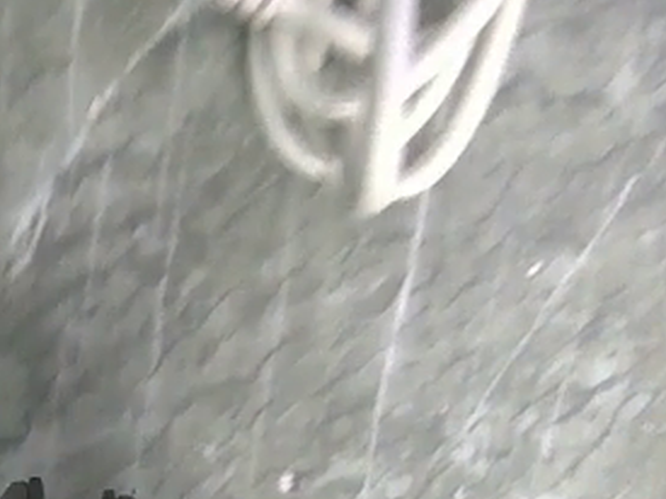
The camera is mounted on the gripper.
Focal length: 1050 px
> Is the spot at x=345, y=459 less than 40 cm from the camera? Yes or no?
Yes
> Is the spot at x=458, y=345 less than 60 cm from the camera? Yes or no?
Yes
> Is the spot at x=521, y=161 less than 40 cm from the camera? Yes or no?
Yes
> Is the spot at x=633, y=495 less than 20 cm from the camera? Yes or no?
No
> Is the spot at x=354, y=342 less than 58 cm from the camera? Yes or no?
Yes
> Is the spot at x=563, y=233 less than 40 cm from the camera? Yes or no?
Yes
